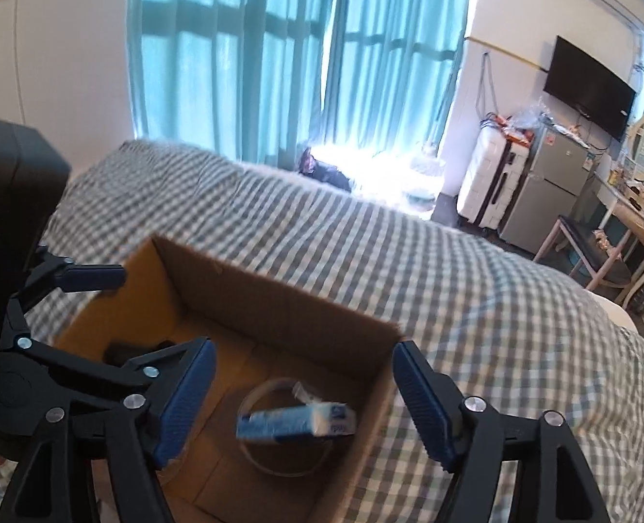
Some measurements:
### From where the camera sits, does the spot at <473, 238> lie nearer than the spot at <203, 436>? Answer in JSON.
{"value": false}

### Could you estimate how far the checked bedcover near <476, 307> is from the camera, in cm? Answer in JSON.
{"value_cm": 28.7}

### Which of the spot at <403, 116> and the spot at <544, 314> is at the front, depth-wise? Answer in JSON.
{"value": "spot at <544, 314>"}

